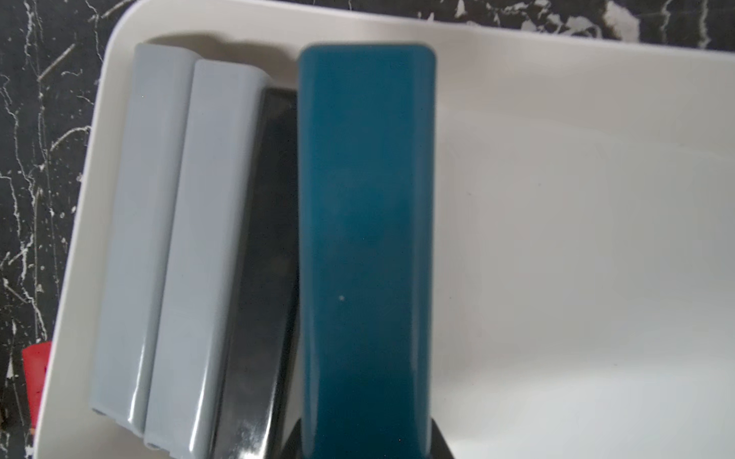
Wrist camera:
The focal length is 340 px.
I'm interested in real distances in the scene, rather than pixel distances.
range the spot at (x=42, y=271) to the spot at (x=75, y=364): 0.084 m
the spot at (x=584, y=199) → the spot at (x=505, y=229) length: 0.029 m
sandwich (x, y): no sandwich visible
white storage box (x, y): (x=636, y=275)
